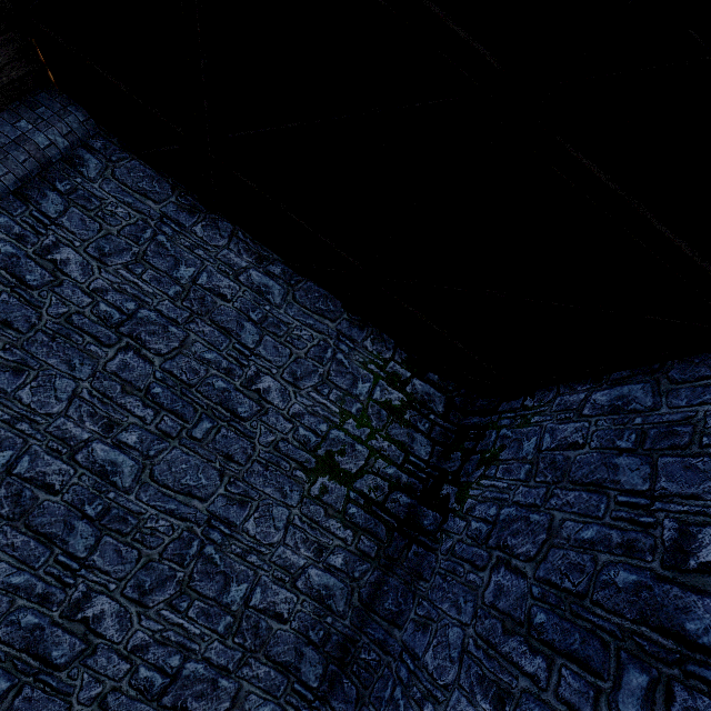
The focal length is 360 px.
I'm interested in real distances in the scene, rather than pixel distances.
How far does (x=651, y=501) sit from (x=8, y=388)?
24.2 ft

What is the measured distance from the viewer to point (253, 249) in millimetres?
6273

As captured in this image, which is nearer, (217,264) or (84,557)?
(84,557)

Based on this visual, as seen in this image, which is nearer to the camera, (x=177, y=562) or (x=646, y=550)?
(x=646, y=550)

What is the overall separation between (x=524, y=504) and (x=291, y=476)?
328cm

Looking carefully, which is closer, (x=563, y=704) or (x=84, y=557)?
(x=563, y=704)

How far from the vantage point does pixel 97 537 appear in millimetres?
4609

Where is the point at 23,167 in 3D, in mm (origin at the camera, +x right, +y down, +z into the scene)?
(-4901, -2783, 5254)

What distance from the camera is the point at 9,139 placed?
5160 millimetres

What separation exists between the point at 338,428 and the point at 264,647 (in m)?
3.13

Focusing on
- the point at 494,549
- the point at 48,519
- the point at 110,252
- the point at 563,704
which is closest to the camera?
the point at 563,704

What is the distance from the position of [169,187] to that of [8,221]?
7.49 ft

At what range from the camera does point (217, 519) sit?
5074 mm

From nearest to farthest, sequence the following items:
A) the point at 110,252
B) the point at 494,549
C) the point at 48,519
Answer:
the point at 494,549 < the point at 48,519 < the point at 110,252

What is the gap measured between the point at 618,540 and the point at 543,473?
1.19 meters

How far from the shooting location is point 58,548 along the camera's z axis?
4461 mm

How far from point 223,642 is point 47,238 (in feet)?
20.6

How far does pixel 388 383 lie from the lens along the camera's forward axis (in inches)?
253

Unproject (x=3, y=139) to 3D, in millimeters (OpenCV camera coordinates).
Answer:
(-5081, -3122, 5137)

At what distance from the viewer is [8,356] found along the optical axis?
479cm

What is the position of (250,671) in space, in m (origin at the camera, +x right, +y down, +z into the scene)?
(-1.40, 4.23, 4.75)

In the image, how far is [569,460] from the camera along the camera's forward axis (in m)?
4.05

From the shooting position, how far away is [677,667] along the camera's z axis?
2.30 meters
